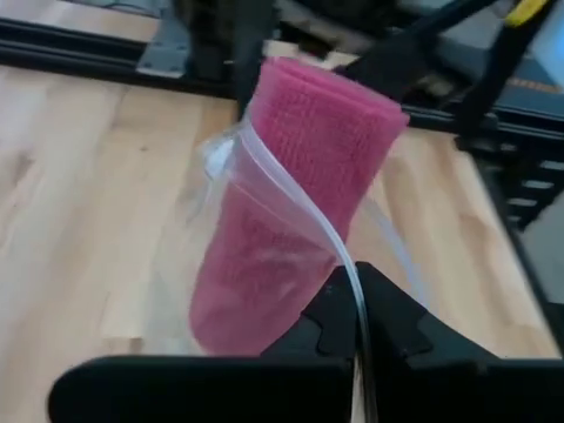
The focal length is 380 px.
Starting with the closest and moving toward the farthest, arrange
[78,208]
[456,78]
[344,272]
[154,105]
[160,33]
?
1. [344,272]
2. [456,78]
3. [78,208]
4. [154,105]
5. [160,33]

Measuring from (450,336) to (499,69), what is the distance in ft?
1.657

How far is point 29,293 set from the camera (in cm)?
30.5

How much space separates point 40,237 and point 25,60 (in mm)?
262

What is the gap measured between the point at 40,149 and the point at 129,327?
0.719 ft

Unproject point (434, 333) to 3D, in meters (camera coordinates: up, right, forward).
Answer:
(-0.021, 0.026, 0.062)

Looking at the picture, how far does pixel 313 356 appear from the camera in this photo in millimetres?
57

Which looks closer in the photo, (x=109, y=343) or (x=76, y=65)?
(x=109, y=343)

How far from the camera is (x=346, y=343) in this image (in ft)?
0.199

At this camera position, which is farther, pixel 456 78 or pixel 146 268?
pixel 146 268

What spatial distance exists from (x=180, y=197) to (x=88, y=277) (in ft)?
0.357

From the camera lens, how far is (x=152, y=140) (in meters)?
0.431

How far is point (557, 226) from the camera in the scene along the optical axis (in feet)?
5.193

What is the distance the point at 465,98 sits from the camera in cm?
49.4

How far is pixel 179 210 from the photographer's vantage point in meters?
0.374

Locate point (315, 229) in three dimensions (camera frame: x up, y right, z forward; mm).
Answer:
(-5, 10, 112)

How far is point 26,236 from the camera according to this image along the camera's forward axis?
33.5 centimetres
